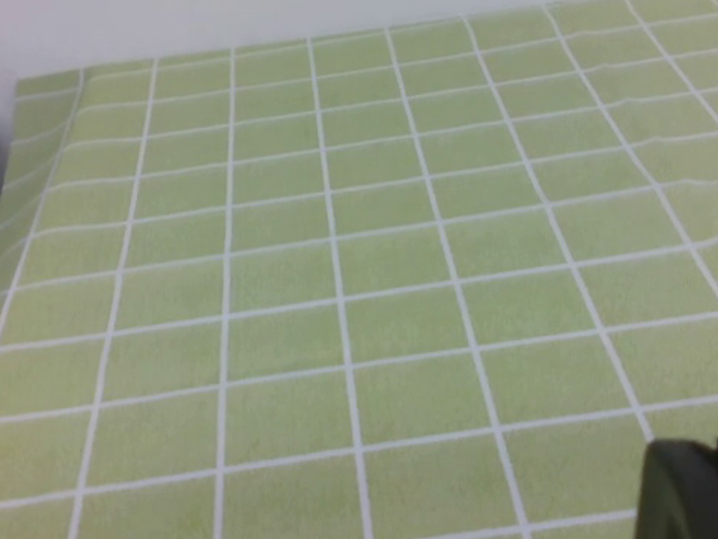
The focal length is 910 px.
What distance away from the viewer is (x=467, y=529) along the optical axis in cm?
31.2

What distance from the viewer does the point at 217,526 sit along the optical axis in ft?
1.07

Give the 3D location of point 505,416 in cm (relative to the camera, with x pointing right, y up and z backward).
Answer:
(5.6, -5.6, -34.8)

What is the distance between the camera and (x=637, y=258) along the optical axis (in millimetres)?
410

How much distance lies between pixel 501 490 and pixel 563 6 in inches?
15.75

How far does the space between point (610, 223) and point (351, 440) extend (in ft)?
0.56

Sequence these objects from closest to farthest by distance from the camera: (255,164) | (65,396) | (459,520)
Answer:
(459,520), (65,396), (255,164)

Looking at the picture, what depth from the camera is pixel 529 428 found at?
342 millimetres

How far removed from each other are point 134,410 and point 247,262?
0.329ft

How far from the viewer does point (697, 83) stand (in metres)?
0.52

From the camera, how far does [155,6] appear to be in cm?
60.5

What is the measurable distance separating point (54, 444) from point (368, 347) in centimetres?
13.4

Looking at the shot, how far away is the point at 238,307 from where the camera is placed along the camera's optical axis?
42.0 cm

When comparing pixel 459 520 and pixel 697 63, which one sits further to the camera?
pixel 697 63

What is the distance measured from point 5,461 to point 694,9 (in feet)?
1.59

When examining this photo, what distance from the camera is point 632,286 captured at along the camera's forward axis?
1.297ft

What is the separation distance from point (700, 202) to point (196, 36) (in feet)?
1.16

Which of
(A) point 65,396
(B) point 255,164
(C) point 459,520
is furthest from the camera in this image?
(B) point 255,164

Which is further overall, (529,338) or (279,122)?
(279,122)

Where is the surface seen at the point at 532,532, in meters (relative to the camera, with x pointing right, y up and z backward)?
(0.058, -0.089, -0.308)

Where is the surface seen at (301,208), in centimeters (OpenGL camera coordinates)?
(-3.0, 3.2, -47.6)

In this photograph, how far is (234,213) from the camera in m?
0.48

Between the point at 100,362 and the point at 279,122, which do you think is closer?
the point at 100,362
